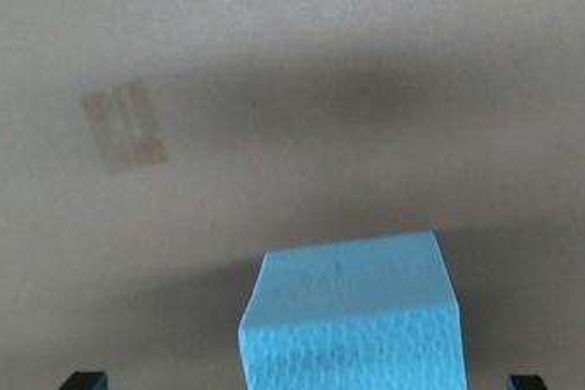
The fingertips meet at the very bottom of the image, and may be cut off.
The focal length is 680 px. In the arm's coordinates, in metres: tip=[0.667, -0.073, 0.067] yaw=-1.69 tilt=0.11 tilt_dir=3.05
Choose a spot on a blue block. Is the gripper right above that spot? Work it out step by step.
Blue block: pixel (349, 333)
Going straight down, the gripper lands at: (313, 345)
Offset right in the picture ≈ 0.010 m
Offset up in the picture ≈ 0.003 m
Picture right, in the arm's axes = (cos(yaw), sin(yaw)) = (cos(-1.69), sin(-1.69)) = (-0.119, -0.993)
Picture up, in the arm's axes = (-sin(yaw), cos(yaw)) = (0.993, -0.119)
Move = offset right · picture right + offset up · picture up = 0.010 · (-0.119, -0.993) + 0.003 · (0.993, -0.119) = (0.002, -0.010) m
Target = tip + move = (0.667, -0.073) + (0.002, -0.010) = (0.669, -0.083) m
Distance to move = √(0.002² + (-0.010)²) = 0.010 m
Lined up (within 0.02 m)? 0.010 < 0.02, so yes
